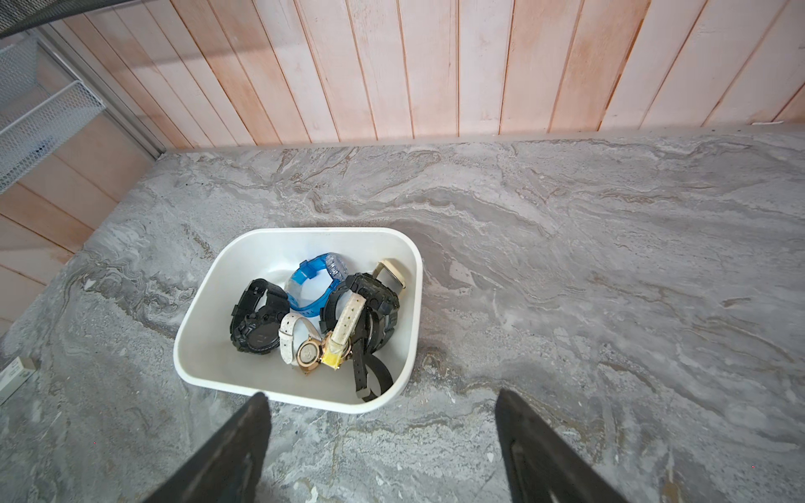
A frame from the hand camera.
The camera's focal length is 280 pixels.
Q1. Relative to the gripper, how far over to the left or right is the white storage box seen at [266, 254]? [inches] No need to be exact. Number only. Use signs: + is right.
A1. -6

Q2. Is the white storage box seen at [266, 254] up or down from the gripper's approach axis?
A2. down

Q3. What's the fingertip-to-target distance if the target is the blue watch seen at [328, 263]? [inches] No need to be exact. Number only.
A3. 10

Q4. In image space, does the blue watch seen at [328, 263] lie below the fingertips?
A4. no

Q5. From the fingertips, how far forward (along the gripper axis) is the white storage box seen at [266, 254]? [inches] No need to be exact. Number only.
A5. 10

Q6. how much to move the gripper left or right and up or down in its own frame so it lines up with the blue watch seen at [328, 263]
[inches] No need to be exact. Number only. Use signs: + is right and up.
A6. -3, -3

